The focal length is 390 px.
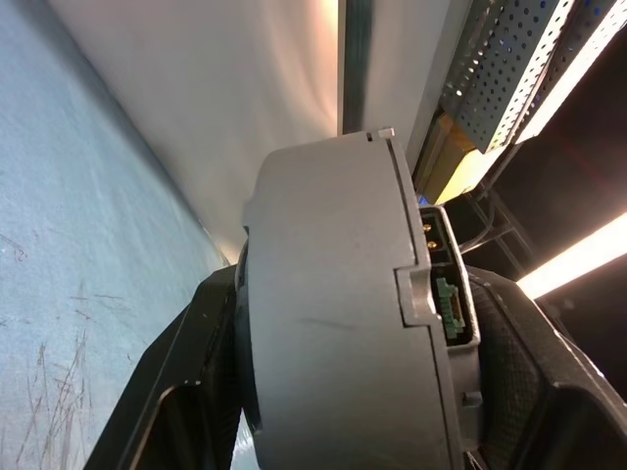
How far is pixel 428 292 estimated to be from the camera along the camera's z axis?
66mm

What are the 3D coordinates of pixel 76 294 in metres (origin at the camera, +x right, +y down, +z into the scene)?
(-0.151, 0.037, 0.246)

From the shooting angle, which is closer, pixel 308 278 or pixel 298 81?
pixel 308 278

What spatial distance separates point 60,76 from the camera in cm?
39.3

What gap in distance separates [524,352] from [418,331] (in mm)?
17

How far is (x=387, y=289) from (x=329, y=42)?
0.79 meters

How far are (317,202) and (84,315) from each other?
0.23 meters

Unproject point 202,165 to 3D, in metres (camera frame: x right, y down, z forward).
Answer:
(-0.229, -0.146, 0.802)

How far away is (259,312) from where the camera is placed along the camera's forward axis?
0.216 feet

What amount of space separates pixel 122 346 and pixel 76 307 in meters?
0.05

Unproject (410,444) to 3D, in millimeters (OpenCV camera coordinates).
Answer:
(16, 33, 61)

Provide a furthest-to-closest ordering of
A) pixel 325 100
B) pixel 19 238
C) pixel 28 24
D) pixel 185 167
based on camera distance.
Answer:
pixel 325 100, pixel 185 167, pixel 28 24, pixel 19 238

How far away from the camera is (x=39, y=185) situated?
26.0cm

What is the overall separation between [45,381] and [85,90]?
1.277ft

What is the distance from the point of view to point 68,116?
36.6 cm

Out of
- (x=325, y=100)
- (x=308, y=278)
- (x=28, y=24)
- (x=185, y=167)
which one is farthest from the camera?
(x=325, y=100)

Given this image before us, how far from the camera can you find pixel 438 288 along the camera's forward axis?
0.241 feet

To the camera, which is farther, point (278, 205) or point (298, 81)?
point (298, 81)

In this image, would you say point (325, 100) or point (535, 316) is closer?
point (535, 316)

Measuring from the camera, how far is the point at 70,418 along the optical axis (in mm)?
188

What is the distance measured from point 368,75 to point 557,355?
73.5 cm

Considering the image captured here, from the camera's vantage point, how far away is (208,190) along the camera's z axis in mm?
857

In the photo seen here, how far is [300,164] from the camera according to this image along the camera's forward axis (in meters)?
0.08
